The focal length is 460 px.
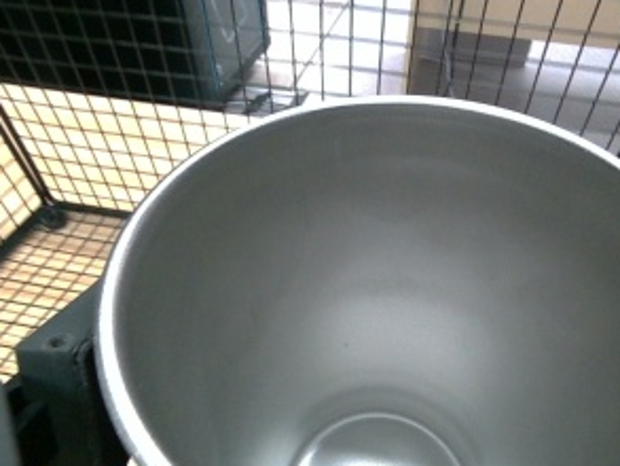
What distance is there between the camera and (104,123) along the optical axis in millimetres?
405

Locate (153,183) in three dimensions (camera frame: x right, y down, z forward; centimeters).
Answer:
(-11.0, -3.5, 33.8)

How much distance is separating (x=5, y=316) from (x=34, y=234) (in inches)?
2.52

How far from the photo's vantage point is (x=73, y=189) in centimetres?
33.9

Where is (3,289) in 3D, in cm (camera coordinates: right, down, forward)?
(-17.2, 3.2, 27.5)

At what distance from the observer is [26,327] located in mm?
255

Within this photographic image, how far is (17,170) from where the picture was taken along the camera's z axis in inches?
14.26

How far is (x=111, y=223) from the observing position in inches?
12.19

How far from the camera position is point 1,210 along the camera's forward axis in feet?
1.07

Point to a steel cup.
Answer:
(424, 301)

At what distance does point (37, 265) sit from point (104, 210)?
0.169ft

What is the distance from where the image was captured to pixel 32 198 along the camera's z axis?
0.33m

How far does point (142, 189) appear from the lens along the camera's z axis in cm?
33.2
